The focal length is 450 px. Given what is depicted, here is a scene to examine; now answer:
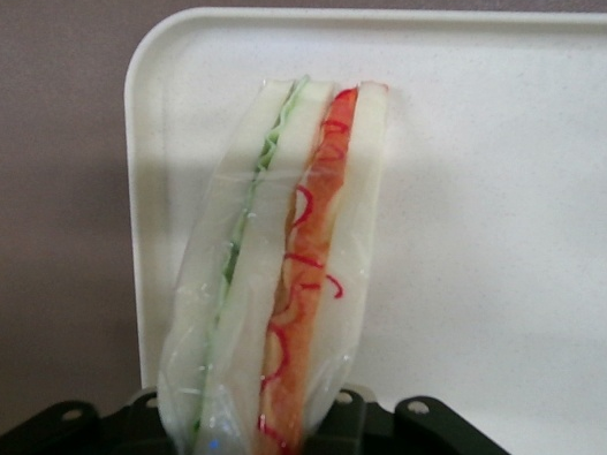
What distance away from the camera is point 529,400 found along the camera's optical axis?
19.0cm

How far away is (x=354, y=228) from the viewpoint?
0.13 metres

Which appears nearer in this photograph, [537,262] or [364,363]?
[537,262]

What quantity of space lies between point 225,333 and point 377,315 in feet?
0.33

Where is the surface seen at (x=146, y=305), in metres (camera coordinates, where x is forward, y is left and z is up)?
(0.204, 0.071, -0.035)

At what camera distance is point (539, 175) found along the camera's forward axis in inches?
6.67

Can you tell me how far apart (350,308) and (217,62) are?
0.388 feet

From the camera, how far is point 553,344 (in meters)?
0.18

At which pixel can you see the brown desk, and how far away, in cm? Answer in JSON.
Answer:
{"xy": [38, 172], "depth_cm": 20.7}

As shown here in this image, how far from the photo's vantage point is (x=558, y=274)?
17.6 centimetres

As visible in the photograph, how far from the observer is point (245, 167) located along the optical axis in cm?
13.7

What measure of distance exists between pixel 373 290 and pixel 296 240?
8.2 cm

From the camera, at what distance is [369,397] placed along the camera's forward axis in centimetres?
11.6

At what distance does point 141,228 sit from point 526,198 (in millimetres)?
160

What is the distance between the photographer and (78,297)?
0.22 m

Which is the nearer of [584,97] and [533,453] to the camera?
[584,97]

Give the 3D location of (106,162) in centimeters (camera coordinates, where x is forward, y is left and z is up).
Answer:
(20.1, 8.8, 2.9)

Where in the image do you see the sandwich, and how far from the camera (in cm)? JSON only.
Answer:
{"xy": [280, 288], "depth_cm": 11.2}

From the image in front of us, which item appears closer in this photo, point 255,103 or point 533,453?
point 255,103
